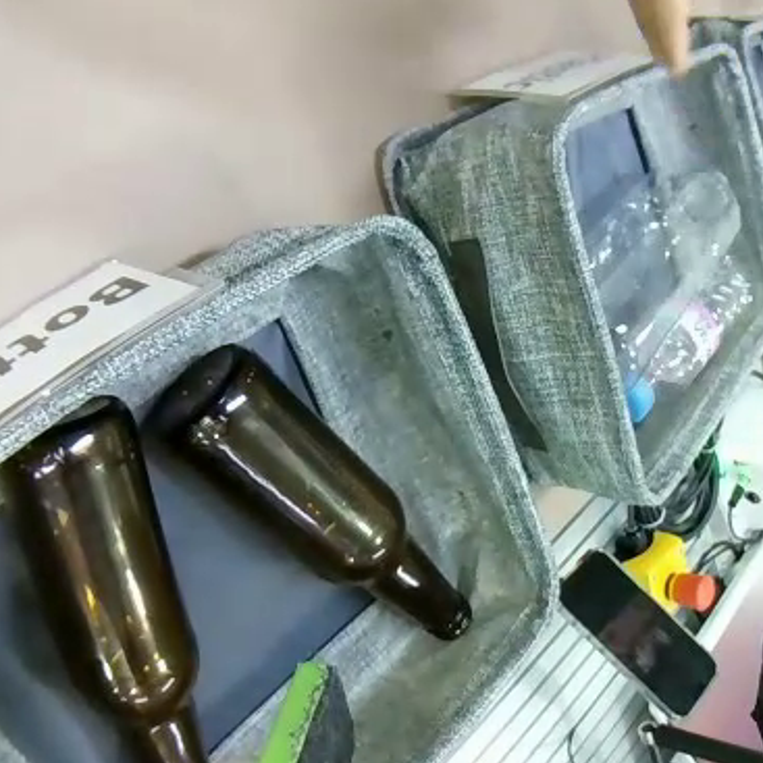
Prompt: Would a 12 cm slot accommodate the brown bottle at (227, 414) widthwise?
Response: Yep

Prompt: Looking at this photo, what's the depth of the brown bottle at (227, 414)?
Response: About 11.4 in

